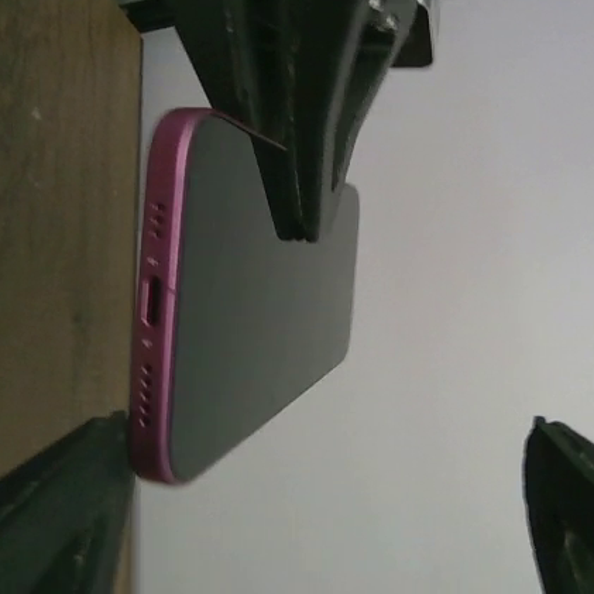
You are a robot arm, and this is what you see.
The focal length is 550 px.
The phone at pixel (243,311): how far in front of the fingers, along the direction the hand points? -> Still 1.5 inches.
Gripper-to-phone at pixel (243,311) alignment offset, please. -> Move the gripper 0.9 inches left and 0.2 inches up.
